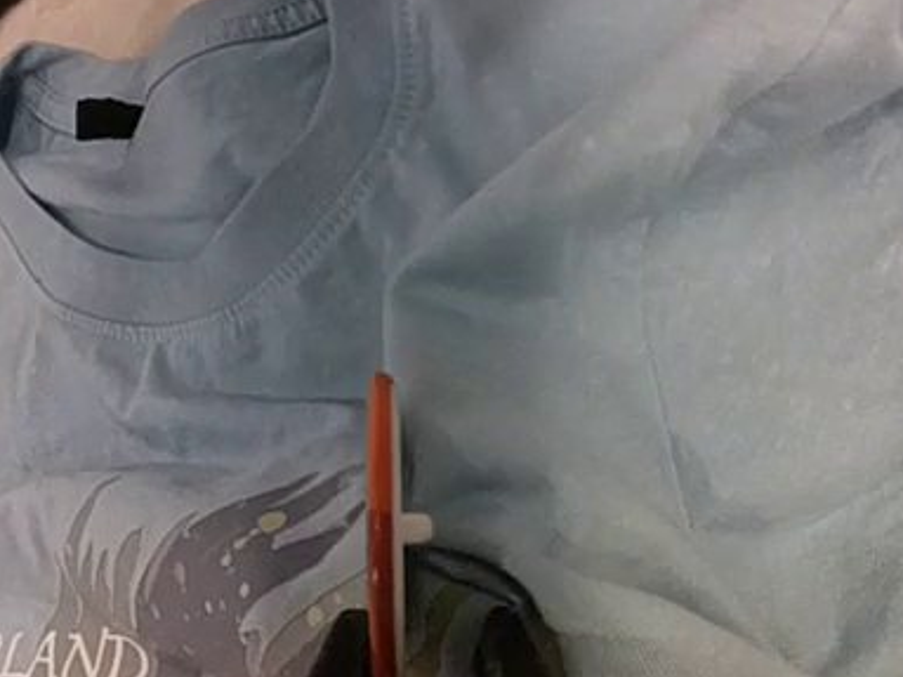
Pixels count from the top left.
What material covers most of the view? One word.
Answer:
Fabric
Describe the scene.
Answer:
A wrinkled light blue T-shirt fills most of the view, with a dark label inside its collar and a printed design at the lower left that includes the letters "LAND". A thin orange-red and white piece, probably part of the gripper, rises from the bottom near the middle. A dark, rounded shape is partly visible beside it.
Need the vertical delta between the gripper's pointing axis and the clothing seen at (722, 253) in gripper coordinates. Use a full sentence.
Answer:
In the wrist view, the vertical jog that puts the tool tip in line with the clothing seen at (722, 253) is 0.016 meters up.
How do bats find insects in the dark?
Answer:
Many bats make high-pitched calls and listen for the echoes that bounce back.
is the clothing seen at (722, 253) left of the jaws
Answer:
No
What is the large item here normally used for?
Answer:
It is worn to cover the upper body.
